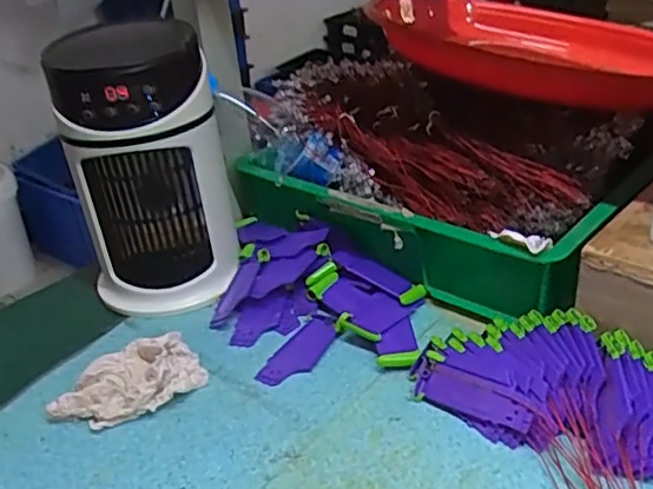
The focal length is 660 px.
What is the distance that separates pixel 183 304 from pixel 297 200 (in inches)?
5.83

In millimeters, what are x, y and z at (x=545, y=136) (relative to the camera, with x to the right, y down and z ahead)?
(222, -110, 673)

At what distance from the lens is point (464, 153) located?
1.996 ft

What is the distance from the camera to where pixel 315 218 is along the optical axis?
0.66 m

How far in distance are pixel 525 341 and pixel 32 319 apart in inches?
17.78

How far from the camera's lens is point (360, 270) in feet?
2.01

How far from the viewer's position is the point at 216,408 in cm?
50.3

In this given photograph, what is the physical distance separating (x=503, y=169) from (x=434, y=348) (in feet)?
0.58

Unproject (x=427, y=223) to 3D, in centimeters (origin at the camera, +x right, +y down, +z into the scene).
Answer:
(8.4, -1.8, 55.1)

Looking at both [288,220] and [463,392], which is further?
[288,220]

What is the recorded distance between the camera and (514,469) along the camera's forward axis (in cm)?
42.5

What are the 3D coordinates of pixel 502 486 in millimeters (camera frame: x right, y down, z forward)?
(111, 152, 414)

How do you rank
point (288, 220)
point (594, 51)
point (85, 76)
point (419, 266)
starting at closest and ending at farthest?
point (85, 76) → point (419, 266) → point (288, 220) → point (594, 51)

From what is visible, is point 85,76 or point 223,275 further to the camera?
point 223,275

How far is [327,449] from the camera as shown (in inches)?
17.86

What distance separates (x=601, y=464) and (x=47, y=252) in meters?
2.44

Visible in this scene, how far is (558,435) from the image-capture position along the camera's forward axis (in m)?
0.43

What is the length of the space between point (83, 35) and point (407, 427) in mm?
424

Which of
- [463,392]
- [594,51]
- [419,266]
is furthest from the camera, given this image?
[594,51]

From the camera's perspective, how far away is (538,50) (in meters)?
0.90

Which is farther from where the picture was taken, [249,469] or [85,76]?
[85,76]

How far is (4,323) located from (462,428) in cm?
44.0

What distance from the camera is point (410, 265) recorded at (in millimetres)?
603
